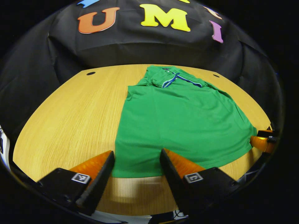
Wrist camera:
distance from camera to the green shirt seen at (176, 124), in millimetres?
196 millimetres
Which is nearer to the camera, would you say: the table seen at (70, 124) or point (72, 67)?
The table seen at (70, 124)
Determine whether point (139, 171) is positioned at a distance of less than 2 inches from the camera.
No
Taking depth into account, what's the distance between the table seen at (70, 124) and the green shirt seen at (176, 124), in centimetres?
23.8 centimetres
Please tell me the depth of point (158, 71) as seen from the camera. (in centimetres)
43.0 centimetres
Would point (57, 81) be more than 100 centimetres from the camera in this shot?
No
